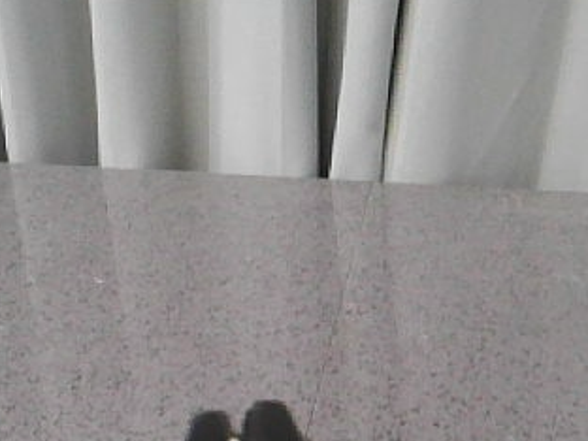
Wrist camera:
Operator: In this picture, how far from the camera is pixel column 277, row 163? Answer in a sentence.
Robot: The estimated depth of pixel column 277, row 163 from the camera is 29.2 in.
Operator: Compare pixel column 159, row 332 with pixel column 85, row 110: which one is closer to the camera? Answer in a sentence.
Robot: Between pixel column 85, row 110 and pixel column 159, row 332, the nearer to the camera turns out to be pixel column 159, row 332.
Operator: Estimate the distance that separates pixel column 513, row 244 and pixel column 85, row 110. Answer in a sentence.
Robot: Measured in 3D, the distance from pixel column 513, row 244 to pixel column 85, row 110 is 15.5 in.
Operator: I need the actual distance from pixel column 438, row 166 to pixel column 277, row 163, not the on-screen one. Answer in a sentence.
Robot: In the real scene, pixel column 438, row 166 and pixel column 277, row 163 are separated by 4.9 in, point to point.
